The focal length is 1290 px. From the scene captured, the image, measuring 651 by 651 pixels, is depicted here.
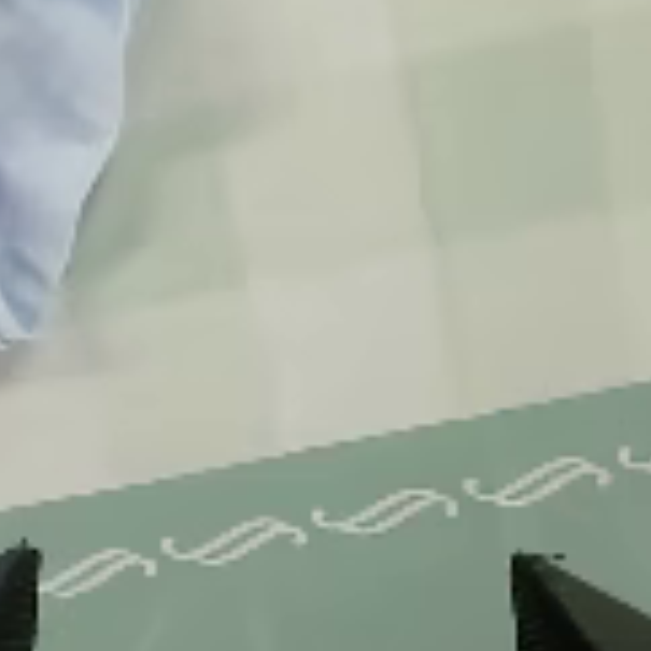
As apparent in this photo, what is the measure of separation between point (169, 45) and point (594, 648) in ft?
0.639

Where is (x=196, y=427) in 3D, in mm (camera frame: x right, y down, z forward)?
(-28, 23, 284)

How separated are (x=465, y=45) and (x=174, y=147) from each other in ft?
0.206

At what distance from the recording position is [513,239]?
0.904 feet

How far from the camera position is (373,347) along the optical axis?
0.919ft

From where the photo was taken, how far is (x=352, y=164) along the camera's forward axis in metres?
0.271

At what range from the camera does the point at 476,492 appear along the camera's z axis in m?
0.288

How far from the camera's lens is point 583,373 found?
0.926 ft

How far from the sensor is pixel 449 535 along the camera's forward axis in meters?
0.290

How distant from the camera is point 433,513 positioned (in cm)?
28.9

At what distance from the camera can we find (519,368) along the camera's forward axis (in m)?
0.282

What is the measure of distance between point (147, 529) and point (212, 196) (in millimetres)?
77

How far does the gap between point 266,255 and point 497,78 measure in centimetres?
6.0

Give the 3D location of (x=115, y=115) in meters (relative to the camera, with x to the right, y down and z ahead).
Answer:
(-0.043, -0.043, 0.268)

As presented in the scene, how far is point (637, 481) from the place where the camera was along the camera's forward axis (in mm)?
288

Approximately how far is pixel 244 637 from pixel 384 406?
0.064 meters

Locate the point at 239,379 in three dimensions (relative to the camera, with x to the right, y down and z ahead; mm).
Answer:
(-19, 12, 281)

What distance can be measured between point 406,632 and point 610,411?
69mm
